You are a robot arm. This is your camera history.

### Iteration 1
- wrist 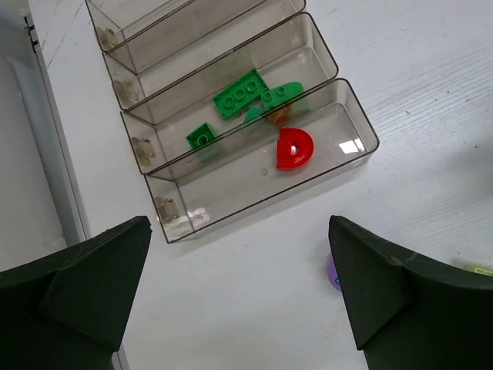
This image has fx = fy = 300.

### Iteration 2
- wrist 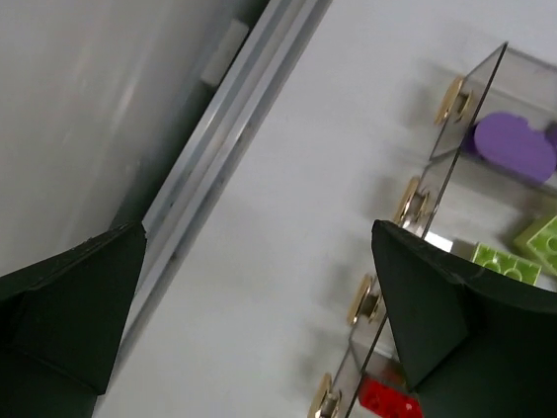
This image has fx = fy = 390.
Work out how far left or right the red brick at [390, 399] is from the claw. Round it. 4 inches to the right
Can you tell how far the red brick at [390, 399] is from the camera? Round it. 11 inches
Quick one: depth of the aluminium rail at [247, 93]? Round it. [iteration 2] 14 inches
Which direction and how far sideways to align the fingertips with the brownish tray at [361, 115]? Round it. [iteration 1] 4 inches to the right
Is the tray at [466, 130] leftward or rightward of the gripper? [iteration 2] Right
